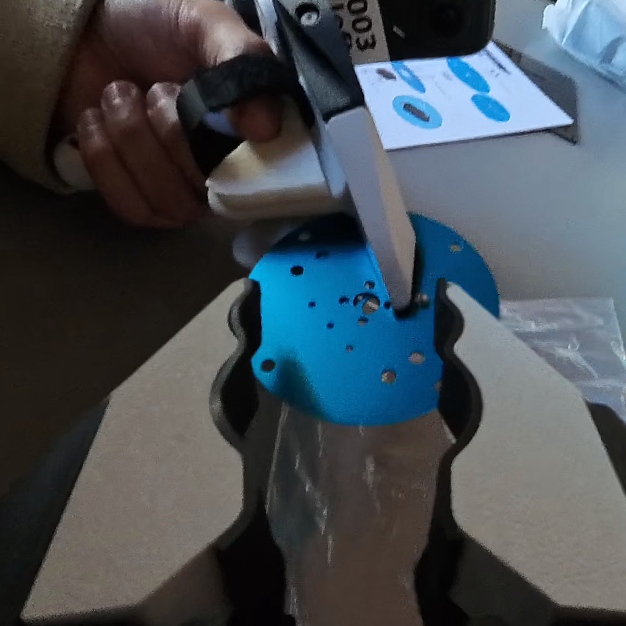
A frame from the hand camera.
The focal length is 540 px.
What is the depth value of the spot at (509, 467) in metres? Return JSON.
Answer:
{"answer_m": 0.08}
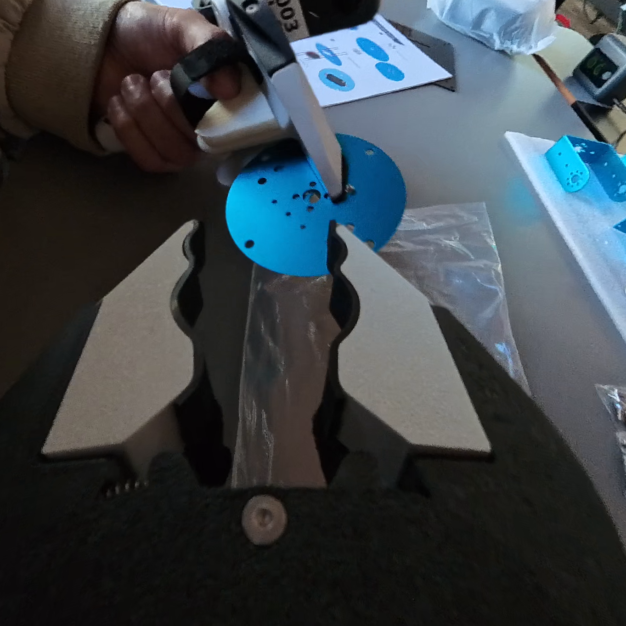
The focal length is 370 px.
What is the depth value of the spot at (287, 477) in metres? Return JSON.
Answer:
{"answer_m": 0.19}
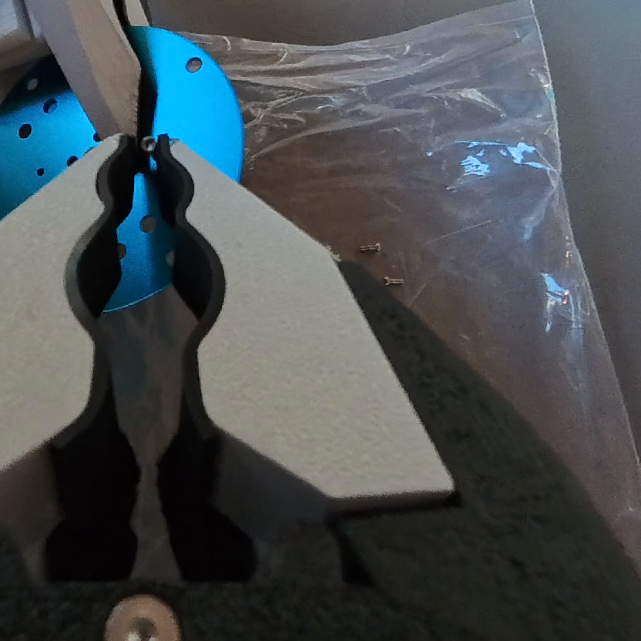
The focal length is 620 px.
What is the depth value of the spot at (246, 552) in metres? Return JSON.
Answer:
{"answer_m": 0.20}
